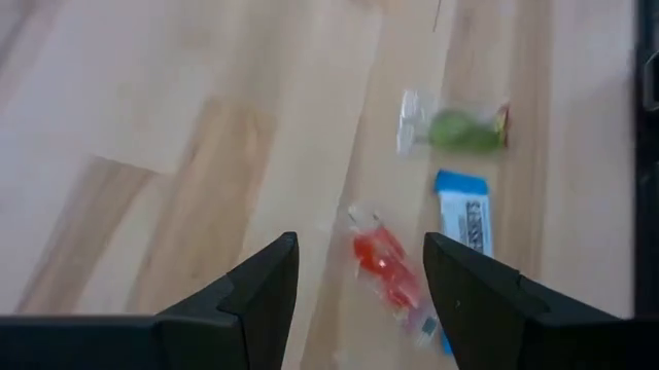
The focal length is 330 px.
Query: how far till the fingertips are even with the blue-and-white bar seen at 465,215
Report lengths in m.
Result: 0.073 meters
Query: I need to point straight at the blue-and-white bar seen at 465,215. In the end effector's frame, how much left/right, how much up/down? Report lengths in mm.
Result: right by 64 millimeters, down by 22 millimeters
